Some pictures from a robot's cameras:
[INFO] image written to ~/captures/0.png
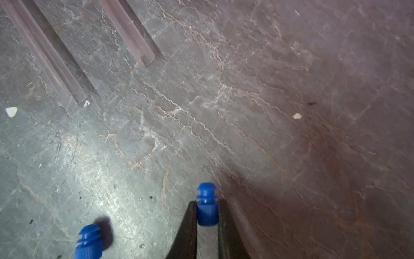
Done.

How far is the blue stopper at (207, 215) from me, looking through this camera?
approximately 8.6 centimetres

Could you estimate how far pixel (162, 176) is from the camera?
approximately 12.2 centimetres

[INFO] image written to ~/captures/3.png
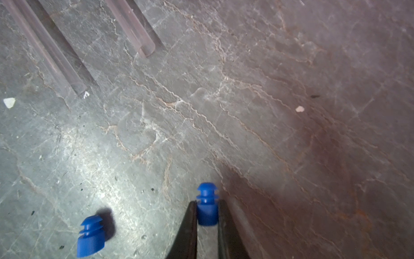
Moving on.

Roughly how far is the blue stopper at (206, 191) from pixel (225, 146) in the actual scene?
approximately 4.4 centimetres

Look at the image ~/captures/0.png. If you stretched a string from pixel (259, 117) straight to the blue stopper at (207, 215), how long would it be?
approximately 8.5 centimetres

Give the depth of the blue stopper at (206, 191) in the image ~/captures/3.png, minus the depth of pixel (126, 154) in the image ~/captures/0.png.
-3.1 centimetres

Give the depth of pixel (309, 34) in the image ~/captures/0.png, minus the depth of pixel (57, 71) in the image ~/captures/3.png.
2.5 centimetres

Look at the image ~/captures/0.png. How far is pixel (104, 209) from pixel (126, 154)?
approximately 4.1 centimetres

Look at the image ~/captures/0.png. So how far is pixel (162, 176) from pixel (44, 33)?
approximately 16.0 centimetres

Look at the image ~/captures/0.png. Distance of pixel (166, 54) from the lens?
approximately 13.5 centimetres

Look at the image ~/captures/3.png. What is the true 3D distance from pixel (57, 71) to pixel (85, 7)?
approximately 6.0 centimetres

